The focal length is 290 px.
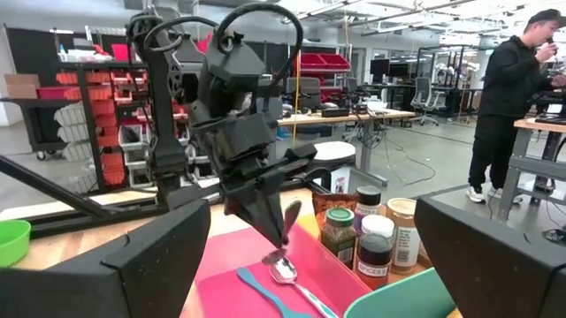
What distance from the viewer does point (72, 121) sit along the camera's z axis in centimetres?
235.7

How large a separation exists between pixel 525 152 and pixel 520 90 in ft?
1.557

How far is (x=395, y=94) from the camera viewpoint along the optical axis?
18.115 ft

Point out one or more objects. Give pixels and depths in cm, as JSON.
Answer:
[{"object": "silver spoon", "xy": [285, 271], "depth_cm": 45.4}]

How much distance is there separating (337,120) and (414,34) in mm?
3942

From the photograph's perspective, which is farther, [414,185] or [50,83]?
[50,83]

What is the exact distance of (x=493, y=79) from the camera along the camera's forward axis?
2199 millimetres

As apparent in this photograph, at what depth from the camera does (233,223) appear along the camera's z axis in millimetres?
634

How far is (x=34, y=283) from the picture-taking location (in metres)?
0.041

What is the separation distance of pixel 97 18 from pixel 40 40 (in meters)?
0.869

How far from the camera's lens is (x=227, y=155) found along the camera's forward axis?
297 mm

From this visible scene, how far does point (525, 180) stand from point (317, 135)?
2134 millimetres

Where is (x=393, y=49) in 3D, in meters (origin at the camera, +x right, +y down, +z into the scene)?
(2.110, -2.148, 5.504)

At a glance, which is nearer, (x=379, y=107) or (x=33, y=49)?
(x=379, y=107)

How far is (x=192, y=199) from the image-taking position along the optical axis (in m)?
0.296

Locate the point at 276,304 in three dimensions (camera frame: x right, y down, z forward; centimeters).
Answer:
(-1.1, 20.3, 40.6)

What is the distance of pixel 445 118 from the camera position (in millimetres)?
5682

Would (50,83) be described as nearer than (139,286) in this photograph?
No
